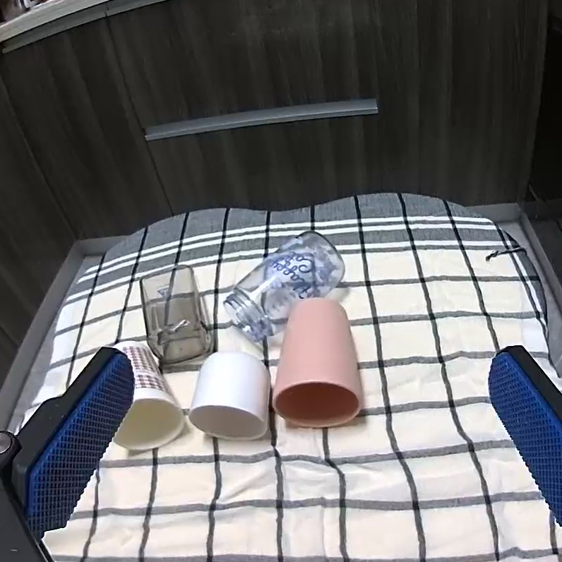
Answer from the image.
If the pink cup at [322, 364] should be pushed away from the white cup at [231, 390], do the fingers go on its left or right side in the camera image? Left.
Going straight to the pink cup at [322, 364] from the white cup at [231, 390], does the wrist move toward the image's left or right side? Right.
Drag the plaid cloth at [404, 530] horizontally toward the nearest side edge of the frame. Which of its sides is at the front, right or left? Right.
